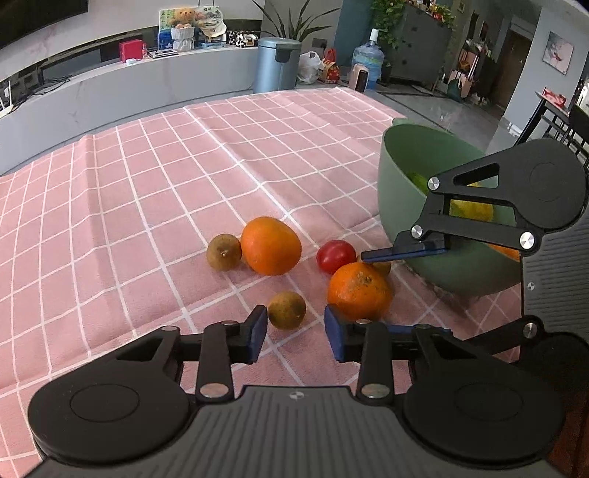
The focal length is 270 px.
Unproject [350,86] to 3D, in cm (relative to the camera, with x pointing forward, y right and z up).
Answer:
(183.7, 41.5, 122.2)

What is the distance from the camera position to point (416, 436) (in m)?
0.040

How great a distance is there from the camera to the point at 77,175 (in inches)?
9.37

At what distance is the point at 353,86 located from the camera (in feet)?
5.896

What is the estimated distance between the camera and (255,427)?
1.78 inches

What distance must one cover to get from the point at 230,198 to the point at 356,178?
143 millimetres

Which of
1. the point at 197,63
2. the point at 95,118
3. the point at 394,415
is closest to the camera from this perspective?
the point at 394,415

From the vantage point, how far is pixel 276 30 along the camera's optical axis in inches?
59.36

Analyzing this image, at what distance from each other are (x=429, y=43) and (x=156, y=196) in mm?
3195

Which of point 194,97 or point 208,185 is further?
point 194,97

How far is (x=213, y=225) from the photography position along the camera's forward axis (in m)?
0.221

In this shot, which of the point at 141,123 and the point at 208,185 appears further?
the point at 141,123

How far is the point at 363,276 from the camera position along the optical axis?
166 millimetres

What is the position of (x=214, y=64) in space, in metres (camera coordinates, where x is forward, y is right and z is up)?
(1.273, -0.471, 1.033)

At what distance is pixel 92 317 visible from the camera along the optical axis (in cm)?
14.7

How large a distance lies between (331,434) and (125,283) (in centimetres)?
18.2

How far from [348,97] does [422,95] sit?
2533mm
